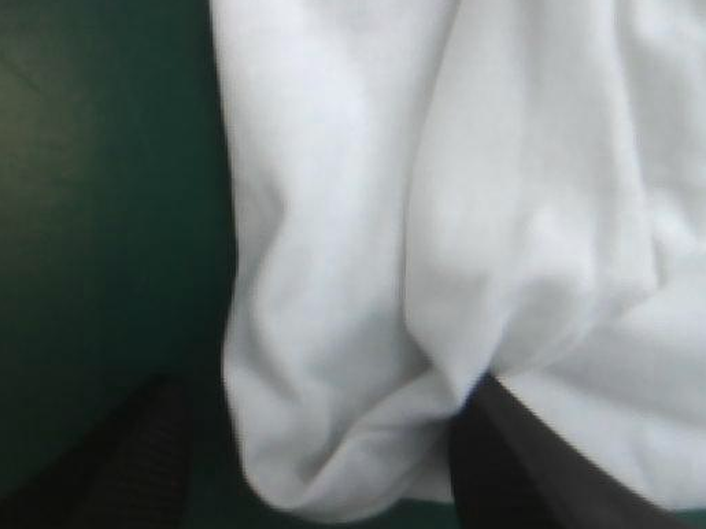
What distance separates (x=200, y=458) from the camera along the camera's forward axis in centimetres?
13.2

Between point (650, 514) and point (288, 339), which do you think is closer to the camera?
point (650, 514)

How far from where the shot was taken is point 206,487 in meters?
0.13

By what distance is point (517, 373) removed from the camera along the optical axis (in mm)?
124

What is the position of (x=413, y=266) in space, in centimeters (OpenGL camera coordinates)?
(1.0, 0.0, -11.7)

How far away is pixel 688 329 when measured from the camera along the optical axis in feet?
0.40

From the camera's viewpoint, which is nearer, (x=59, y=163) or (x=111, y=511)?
(x=111, y=511)

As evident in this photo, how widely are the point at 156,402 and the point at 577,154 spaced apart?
0.259ft

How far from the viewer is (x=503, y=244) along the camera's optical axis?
0.12 m

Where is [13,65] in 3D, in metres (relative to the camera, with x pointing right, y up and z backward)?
(-0.056, 0.033, -0.109)

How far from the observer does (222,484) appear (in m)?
0.13

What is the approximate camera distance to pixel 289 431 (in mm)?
120

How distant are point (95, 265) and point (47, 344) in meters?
0.02

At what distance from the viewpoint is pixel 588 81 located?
0.368 feet

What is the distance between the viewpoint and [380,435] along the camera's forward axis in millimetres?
120

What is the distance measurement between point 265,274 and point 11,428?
0.198ft

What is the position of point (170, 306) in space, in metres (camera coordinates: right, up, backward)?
(-0.033, -0.008, -0.122)

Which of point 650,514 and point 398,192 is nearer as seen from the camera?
point 650,514

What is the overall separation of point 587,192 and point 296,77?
0.05 metres

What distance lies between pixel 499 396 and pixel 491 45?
5.6 cm
